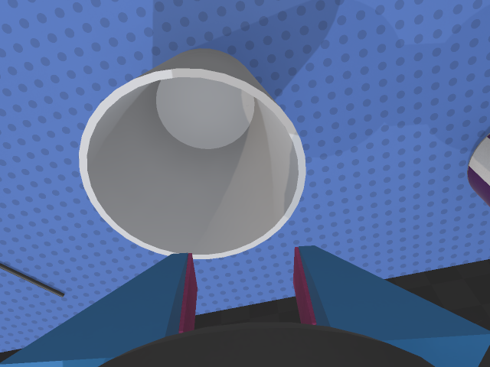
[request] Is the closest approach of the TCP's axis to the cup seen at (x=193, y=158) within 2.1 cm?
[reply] No
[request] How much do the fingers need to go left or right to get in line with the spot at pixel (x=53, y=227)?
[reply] Maybe 13.3 cm to the left.
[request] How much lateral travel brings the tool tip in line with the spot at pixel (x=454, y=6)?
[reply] 11.5 cm to the right.
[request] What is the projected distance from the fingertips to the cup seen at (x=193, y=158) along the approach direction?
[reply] 10.9 cm more.
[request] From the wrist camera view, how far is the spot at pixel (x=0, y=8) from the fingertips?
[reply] About 18.2 cm.
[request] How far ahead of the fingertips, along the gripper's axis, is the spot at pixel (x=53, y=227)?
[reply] 12.6 cm in the pointing direction.
